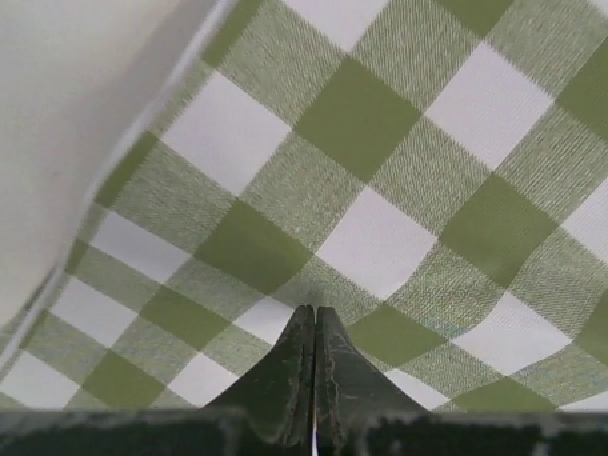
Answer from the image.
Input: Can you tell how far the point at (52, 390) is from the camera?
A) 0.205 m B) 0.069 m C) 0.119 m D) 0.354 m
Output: A) 0.205 m
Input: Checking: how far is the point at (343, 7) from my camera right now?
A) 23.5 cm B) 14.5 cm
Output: B) 14.5 cm
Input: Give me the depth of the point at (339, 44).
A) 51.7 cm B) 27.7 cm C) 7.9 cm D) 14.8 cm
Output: D) 14.8 cm
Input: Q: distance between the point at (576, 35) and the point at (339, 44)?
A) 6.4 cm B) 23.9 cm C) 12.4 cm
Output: A) 6.4 cm
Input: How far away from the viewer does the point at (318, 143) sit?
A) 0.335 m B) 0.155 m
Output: B) 0.155 m
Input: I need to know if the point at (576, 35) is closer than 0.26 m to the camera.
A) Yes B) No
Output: A) Yes
